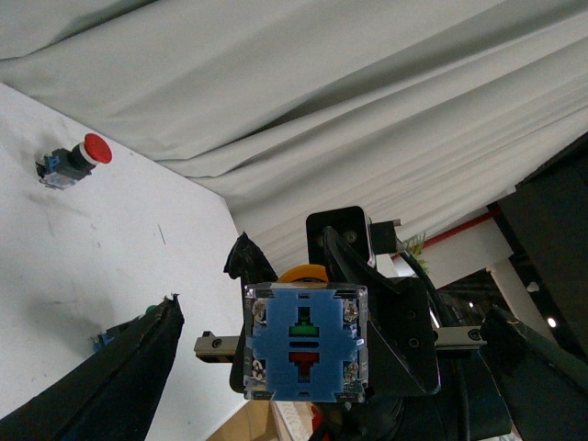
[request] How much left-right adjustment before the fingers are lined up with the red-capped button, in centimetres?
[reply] Left: 23.1 cm
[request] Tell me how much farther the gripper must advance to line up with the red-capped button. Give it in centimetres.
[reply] 32.4 cm
